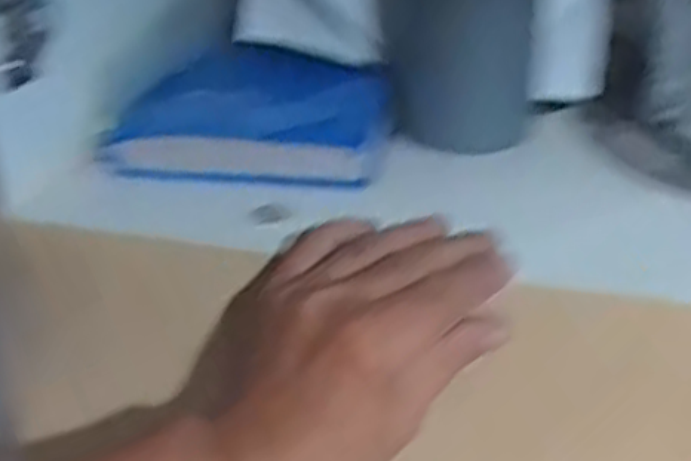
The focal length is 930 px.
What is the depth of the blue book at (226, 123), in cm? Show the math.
Endpoints: (121, 114), (387, 129)
True size ≈ 14.2 cm
Size in pixels = √((387 − 121)² + (129 − 114)²) = 266 px
Distance from the camera = focal length × true size / size in pixels = 930 × 14.2 / 266 = 49.6 cm
